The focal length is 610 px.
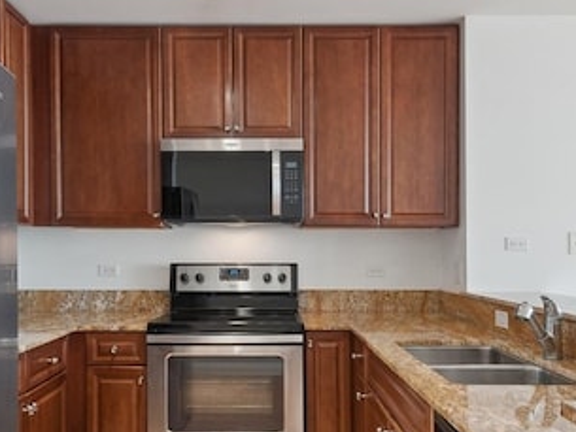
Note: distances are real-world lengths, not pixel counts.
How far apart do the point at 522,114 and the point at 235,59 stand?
1501 mm

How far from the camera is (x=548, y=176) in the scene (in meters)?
3.36

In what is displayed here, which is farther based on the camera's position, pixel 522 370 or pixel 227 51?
pixel 227 51

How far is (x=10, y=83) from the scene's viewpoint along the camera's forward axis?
1.53 meters

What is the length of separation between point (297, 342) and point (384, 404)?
74 cm

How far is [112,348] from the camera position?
2.90m

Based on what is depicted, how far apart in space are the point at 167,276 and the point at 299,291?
782mm

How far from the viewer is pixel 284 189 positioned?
127 inches

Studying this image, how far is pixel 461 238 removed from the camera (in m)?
3.36

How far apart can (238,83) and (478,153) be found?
1290mm

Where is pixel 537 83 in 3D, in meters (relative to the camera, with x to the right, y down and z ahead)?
(1.25, -0.66, 3.39)

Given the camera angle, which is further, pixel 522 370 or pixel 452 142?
pixel 452 142

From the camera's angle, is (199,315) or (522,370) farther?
(199,315)

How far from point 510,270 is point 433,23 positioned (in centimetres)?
135

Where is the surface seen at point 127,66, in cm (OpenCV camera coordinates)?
(-86, -78, 327)

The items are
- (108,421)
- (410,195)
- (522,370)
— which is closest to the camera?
(522,370)

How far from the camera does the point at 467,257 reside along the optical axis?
3.29 m

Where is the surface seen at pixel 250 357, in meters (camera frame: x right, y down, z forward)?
(-0.19, 0.68, 2.90)

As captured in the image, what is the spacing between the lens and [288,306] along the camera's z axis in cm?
352

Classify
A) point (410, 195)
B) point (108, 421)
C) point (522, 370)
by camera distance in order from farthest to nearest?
point (410, 195)
point (108, 421)
point (522, 370)

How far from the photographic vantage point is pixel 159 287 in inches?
140

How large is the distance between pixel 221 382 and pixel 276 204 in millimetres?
948

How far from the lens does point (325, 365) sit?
9.91 ft
